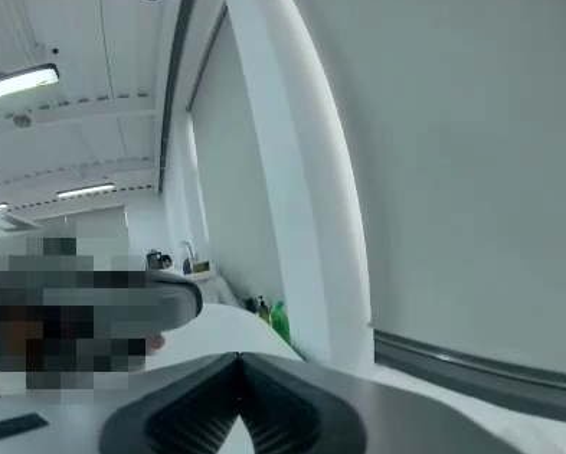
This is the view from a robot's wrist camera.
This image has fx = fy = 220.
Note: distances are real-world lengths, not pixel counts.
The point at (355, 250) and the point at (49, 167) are 4.26 m apart.
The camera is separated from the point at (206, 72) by 1.49 m.
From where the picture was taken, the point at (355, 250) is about 0.63 m away.
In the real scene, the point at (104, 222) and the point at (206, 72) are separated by 4.29 m, point to point.
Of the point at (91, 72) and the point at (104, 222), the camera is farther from the point at (104, 222).
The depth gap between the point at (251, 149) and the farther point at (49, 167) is 1.10 m.
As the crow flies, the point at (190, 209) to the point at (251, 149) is 1.18 m.
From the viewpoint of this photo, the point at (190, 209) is 1.99 m away.
